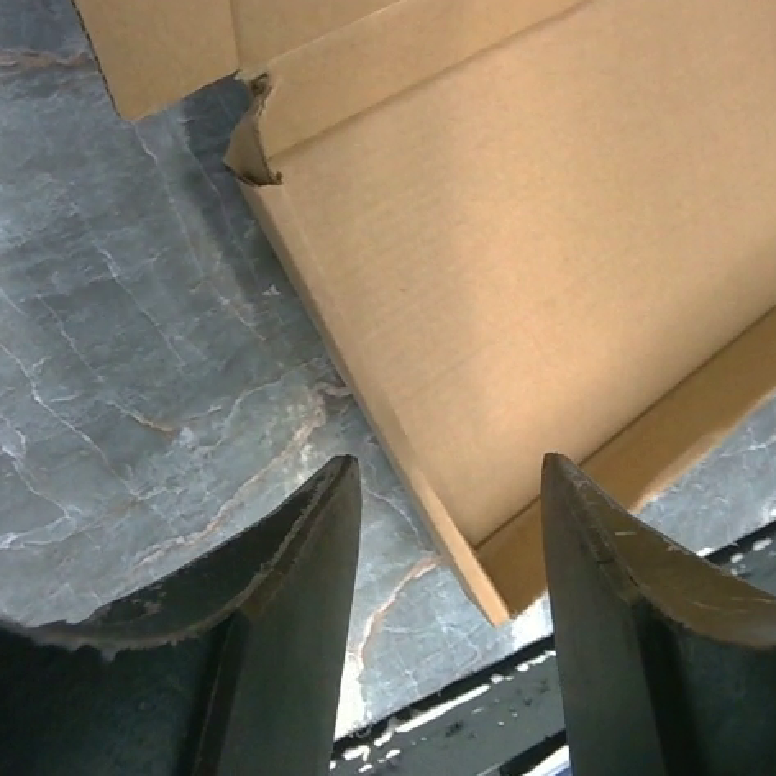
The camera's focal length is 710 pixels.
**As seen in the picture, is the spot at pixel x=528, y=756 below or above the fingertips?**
Below.

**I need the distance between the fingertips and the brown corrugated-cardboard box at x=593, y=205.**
0.104 metres.

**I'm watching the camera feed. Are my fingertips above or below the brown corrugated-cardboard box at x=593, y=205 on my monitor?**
Below.

